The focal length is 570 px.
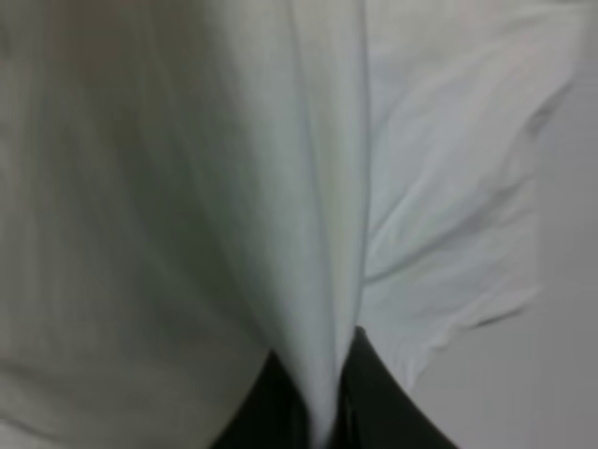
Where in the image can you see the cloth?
[308, 235]

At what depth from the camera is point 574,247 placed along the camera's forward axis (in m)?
0.414

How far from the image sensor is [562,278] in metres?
0.410

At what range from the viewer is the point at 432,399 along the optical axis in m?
0.365

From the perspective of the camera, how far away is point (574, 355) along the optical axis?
1.378 ft
